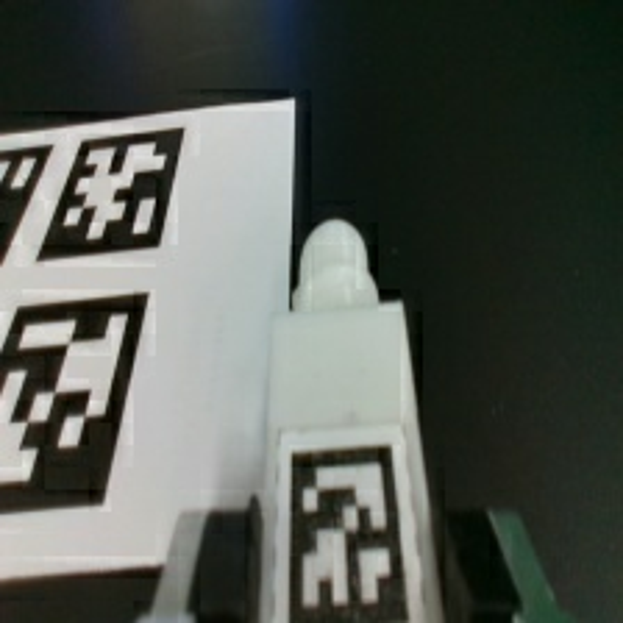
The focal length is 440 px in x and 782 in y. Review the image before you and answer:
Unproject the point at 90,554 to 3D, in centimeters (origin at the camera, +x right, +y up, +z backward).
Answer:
(-5.8, -3.6, -11.4)

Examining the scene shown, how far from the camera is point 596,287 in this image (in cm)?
14.1

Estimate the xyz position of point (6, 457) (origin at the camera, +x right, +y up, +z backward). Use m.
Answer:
(-0.091, -0.025, -0.129)

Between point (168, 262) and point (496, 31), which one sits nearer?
point (168, 262)

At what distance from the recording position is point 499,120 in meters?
0.185

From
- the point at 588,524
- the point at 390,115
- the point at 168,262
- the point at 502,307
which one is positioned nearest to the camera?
the point at 588,524

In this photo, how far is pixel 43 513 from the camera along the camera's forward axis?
120mm

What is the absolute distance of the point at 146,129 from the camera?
20.3 cm

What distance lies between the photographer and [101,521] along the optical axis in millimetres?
118

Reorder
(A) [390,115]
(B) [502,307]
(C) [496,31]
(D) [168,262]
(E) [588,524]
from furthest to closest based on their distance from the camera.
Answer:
1. (C) [496,31]
2. (A) [390,115]
3. (D) [168,262]
4. (B) [502,307]
5. (E) [588,524]

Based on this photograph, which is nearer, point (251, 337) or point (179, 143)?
point (251, 337)

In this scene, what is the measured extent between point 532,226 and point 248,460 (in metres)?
0.108

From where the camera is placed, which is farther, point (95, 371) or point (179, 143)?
point (179, 143)

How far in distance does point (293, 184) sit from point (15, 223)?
0.114 m

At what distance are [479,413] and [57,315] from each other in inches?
5.53

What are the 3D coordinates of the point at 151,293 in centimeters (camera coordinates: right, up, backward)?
(-5.8, 0.3, -15.5)

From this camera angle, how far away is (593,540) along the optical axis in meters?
0.106

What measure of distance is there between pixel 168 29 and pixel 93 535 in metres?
0.182

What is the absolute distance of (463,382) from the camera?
129 mm

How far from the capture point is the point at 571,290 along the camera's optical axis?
0.462ft

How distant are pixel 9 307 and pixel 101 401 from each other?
0.052 metres

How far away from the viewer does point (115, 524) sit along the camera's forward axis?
117mm

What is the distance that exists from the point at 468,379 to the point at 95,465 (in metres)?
0.108
